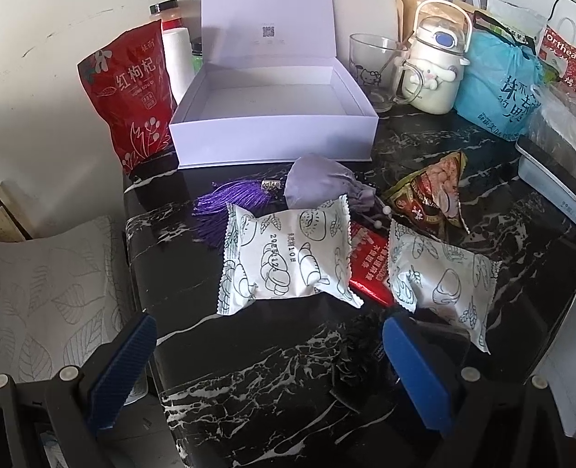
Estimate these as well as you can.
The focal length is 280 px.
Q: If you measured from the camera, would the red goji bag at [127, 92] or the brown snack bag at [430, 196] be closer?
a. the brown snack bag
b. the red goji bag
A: a
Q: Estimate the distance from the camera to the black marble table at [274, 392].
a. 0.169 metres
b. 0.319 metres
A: a
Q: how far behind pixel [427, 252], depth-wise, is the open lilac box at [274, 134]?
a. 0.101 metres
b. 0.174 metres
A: a
